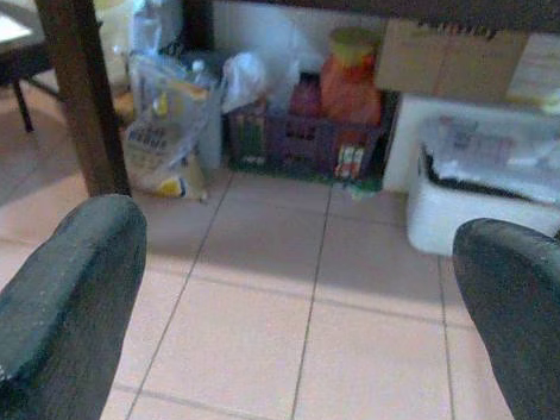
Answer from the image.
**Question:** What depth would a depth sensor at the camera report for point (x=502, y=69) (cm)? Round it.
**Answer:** 106 cm.

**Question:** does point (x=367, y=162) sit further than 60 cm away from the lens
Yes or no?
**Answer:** Yes.

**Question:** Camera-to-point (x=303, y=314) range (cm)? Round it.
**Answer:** 101 cm.

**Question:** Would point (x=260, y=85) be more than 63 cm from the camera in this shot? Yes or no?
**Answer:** Yes.

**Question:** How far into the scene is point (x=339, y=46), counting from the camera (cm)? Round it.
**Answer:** 115 cm.

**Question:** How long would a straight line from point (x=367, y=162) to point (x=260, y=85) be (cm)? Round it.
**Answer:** 34 cm.

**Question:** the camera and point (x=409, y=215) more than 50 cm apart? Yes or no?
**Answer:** Yes.

